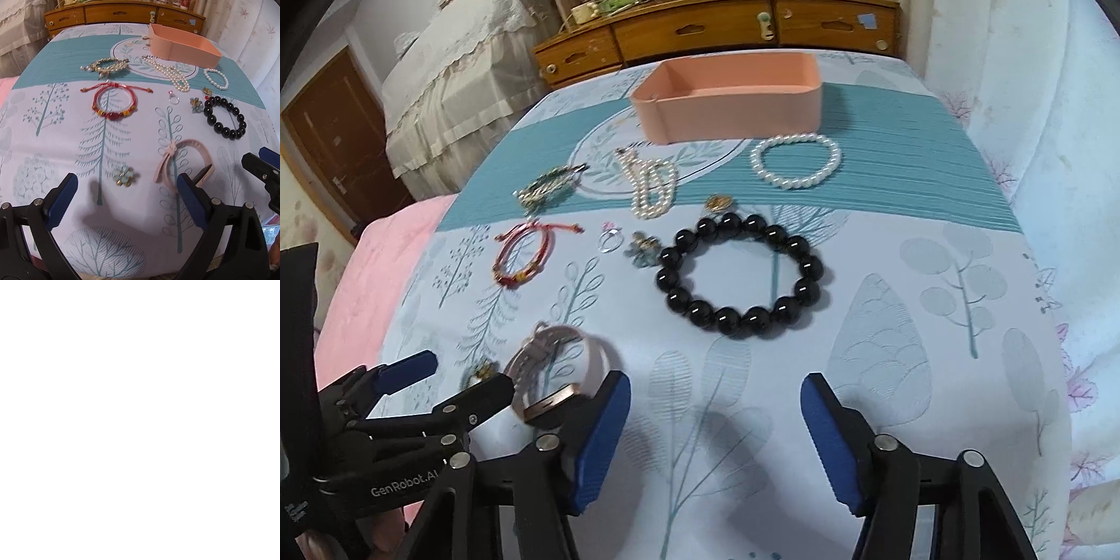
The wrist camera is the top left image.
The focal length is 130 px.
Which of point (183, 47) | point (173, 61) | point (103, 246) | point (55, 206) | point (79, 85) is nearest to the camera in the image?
point (55, 206)

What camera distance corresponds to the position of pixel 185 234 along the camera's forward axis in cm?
11.9

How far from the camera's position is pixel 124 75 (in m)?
0.21

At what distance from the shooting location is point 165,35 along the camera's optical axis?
29.0cm

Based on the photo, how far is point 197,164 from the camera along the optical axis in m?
0.16

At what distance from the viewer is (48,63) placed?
21.8 cm

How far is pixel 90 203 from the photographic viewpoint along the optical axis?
124mm

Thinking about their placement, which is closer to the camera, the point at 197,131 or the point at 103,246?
the point at 103,246

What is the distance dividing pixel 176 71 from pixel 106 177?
22.9cm

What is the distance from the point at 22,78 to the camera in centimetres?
19.3

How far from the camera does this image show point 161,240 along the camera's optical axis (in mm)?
115

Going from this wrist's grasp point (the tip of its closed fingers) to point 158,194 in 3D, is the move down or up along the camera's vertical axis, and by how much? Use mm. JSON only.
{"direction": "down", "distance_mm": 30}

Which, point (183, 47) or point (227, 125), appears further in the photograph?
point (183, 47)

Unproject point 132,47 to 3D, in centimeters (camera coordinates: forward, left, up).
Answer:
(26.2, 1.2, 22.0)

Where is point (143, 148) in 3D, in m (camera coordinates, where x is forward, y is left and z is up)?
(0.158, -0.005, -0.010)

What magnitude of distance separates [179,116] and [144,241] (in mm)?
169

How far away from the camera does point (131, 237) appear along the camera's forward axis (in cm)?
11.4

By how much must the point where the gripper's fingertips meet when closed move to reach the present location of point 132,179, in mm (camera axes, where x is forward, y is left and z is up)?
(10, -4, -13)

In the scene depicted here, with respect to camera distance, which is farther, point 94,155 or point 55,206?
point 94,155

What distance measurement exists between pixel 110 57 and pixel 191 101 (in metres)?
0.19

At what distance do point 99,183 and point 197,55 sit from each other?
0.31 metres

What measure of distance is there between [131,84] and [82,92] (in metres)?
0.08

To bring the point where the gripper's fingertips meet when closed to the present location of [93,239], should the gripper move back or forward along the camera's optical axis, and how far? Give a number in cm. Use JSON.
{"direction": "back", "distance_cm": 2.4}

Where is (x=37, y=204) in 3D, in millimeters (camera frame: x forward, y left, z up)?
(58, 64, -43)

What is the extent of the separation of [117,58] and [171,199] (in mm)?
259

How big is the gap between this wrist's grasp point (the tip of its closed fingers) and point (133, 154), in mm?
27

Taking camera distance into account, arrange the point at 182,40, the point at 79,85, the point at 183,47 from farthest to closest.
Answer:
the point at 182,40, the point at 183,47, the point at 79,85
